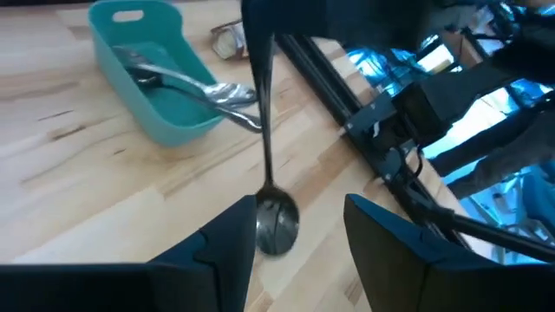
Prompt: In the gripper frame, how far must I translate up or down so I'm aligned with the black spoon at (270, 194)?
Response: down: 3.6 cm

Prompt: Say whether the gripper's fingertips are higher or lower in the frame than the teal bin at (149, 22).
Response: lower

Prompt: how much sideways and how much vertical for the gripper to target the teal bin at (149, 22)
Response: left: 16.1 cm / up: 9.3 cm

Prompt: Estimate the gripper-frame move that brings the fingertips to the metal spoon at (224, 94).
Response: left: 6.9 cm / up: 1.8 cm / forward: 20.6 cm

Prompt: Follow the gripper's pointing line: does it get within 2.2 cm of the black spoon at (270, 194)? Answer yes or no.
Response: no

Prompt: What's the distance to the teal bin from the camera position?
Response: roughly 32.2 cm

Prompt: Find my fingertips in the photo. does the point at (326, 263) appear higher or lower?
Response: lower

